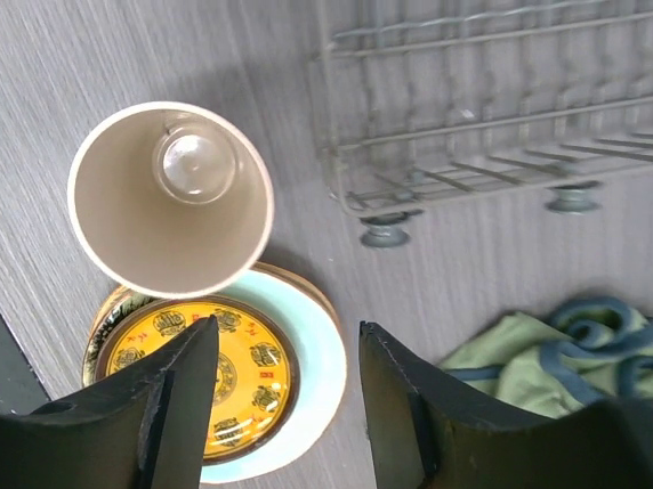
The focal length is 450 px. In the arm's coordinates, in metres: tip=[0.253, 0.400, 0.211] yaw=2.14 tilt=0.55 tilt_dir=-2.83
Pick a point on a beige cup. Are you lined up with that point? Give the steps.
Beige cup: pixel (171, 200)
Where the gripper would land: (252, 209)
Offset right in the image ≈ -0.056 m
Offset up in the image ≈ 0.009 m
Image right, in the arm's axes = (cos(yaw), sin(yaw)) = (cos(2.14), sin(2.14)) = (-0.539, 0.842)
Image up, in the arm's axes = (-sin(yaw), cos(yaw)) = (-0.842, -0.539)
Move = offset right × image right + offset up × image up = -0.056 × (-0.539, 0.842) + 0.009 × (-0.842, -0.539) = (0.023, -0.052) m
Goal = tip + move = (0.253, 0.400) + (0.023, -0.052) = (0.276, 0.348) m
Distance to move = √(0.023² + (-0.052)²) = 0.057 m
Lined up (within 0.02 m)? 0.057 ≥ 0.02, so no
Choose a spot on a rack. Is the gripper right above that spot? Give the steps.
Rack: pixel (485, 97)
Where the gripper would land: (252, 209)
Offset right in the image ≈ 0.169 m
Offset up in the image ≈ 0.080 m
Image right, in the arm's axes = (cos(yaw), sin(yaw)) = (cos(2.14), sin(2.14)) = (-0.539, 0.842)
Image up, in the arm's axes = (-sin(yaw), cos(yaw)) = (-0.842, -0.539)
Move = offset right × image right + offset up × image up = 0.169 × (-0.539, 0.842) + 0.080 × (-0.842, -0.539) = (-0.158, 0.099) m
Goal = tip + move = (0.253, 0.400) + (-0.158, 0.099) = (0.095, 0.499) m
Distance to move = √((-0.158)² + 0.099²) = 0.186 m
Lined up (within 0.02 m)? 0.186 ≥ 0.02, so no
